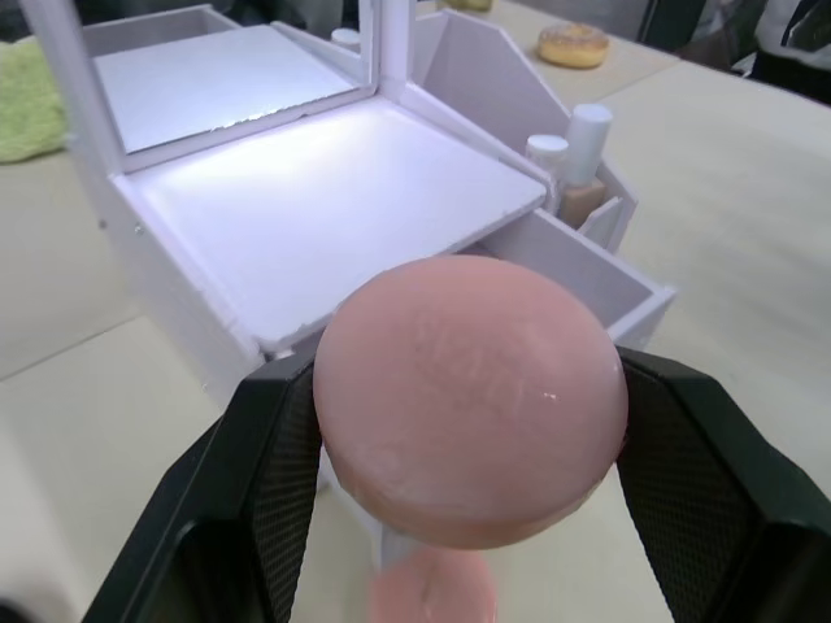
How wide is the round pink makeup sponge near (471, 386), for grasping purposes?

5.2 cm

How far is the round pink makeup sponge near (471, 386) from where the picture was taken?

8.2 cm

